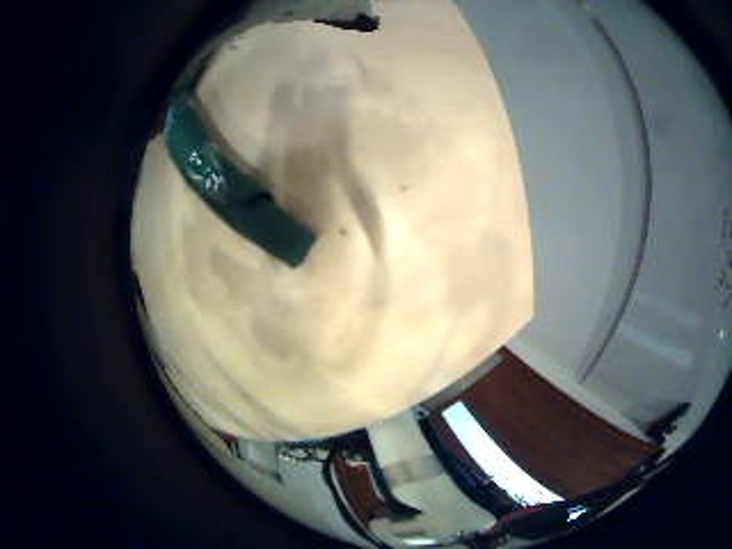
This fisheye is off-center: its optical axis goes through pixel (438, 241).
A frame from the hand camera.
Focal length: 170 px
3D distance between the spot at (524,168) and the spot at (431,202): 657 mm
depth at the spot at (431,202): 153 mm
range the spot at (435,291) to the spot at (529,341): 1505 mm
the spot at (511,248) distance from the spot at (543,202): 564 mm
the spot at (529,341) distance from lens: 1210 mm
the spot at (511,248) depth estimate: 219 mm
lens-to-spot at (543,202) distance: 638 mm
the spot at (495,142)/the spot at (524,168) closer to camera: the spot at (495,142)
